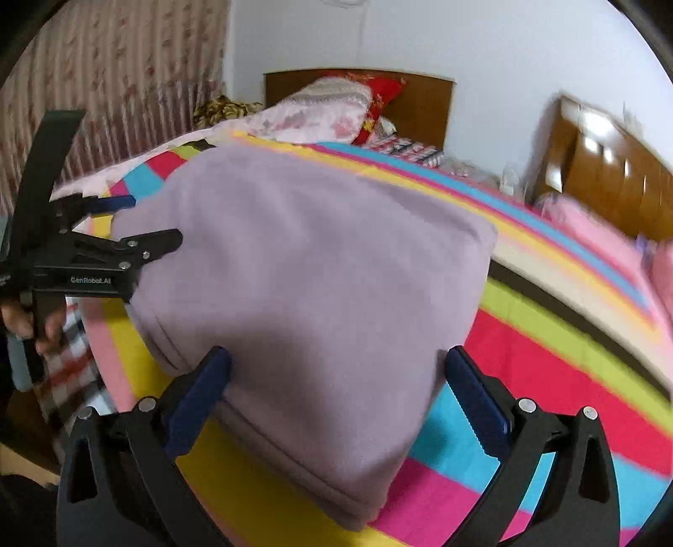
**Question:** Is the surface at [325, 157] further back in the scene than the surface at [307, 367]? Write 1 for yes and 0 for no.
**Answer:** 1

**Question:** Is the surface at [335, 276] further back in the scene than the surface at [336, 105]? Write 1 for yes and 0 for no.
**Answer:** 0

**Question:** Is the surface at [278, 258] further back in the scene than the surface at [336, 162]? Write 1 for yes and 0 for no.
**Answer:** 0

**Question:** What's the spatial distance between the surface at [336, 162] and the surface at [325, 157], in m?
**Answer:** 0.036

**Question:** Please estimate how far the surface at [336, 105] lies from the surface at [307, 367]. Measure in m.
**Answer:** 1.287

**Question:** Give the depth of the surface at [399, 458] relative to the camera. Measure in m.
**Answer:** 0.078

